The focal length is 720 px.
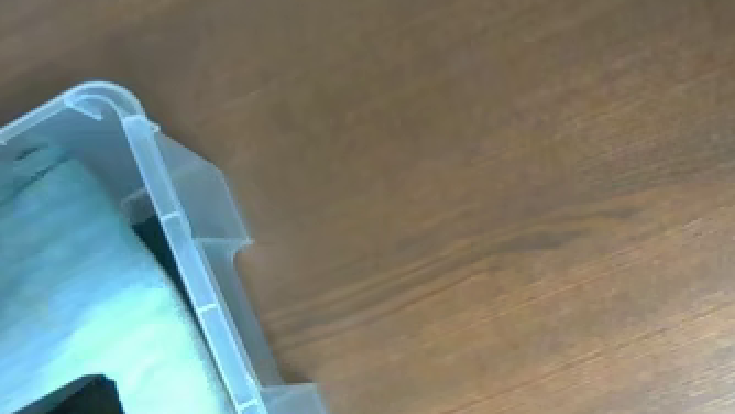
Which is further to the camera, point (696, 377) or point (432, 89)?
point (432, 89)

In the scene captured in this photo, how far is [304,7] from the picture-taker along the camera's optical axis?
524 millimetres

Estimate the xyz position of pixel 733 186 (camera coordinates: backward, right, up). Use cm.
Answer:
(-43.6, 23.8, 1.3)

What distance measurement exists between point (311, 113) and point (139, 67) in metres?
0.139

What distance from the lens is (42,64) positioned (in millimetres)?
570

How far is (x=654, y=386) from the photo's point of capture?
17.17 inches

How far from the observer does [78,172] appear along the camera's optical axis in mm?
408

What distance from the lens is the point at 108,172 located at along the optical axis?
43.3 cm

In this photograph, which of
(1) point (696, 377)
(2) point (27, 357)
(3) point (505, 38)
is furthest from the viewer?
(3) point (505, 38)

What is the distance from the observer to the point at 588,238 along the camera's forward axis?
1.494 feet

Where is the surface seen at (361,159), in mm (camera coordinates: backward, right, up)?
(-499, -2, 33)

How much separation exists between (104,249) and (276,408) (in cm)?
12.3

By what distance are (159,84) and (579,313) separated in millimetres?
342

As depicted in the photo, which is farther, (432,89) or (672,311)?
(432,89)

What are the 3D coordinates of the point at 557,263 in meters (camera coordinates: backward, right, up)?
(-0.459, 0.125, -0.037)

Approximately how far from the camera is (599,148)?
18.11 inches

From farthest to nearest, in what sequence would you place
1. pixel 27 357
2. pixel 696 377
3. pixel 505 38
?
pixel 505 38, pixel 696 377, pixel 27 357

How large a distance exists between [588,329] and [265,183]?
0.241 metres

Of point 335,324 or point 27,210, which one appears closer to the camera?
point 27,210

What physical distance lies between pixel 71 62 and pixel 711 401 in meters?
0.511

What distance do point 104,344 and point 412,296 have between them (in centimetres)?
18.5

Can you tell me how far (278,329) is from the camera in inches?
19.68

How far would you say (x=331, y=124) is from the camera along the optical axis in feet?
1.667
